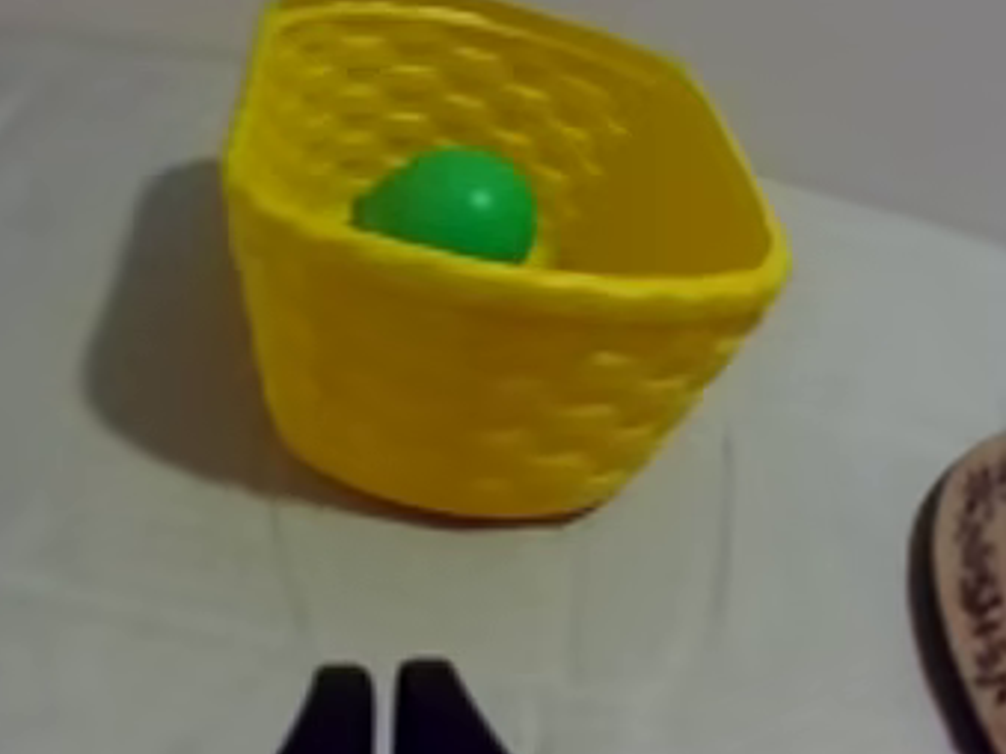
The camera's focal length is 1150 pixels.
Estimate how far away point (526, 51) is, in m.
0.497
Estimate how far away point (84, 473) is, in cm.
39.5
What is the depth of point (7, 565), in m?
0.358
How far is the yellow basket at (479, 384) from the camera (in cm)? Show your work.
Actual size ≈ 16.8 cm
Edges: (228, 191), (745, 334)
Size in pixels = sqrt((745 - 228)^2 + (334 - 191)^2) = 536 px
Distance = focal length * actual size / size in pixels = 1150 * 16.8 / 536 = 36.0 cm
